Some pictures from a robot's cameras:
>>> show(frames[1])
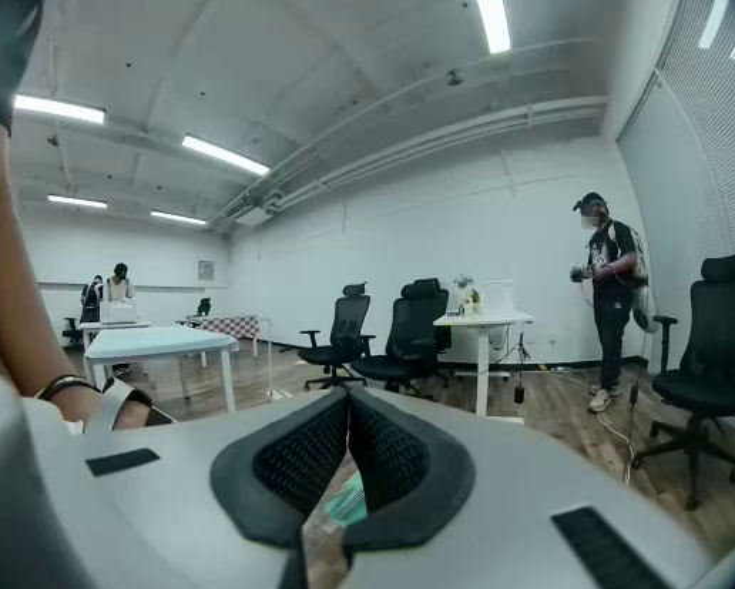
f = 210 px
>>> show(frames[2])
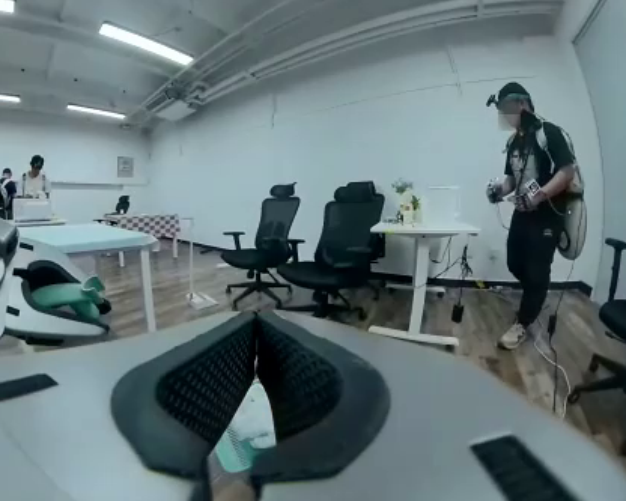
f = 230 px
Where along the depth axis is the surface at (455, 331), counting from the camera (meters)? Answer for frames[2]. 1.59
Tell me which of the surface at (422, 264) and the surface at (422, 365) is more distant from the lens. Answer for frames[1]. surface at (422, 264)
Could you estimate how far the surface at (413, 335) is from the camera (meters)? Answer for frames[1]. 1.80
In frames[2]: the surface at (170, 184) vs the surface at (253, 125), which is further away surface at (170, 184)
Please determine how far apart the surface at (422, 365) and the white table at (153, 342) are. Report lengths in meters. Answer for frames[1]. 1.65
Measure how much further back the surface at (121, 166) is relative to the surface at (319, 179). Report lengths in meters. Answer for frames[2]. 1.15
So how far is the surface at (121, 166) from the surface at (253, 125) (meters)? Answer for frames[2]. 3.83
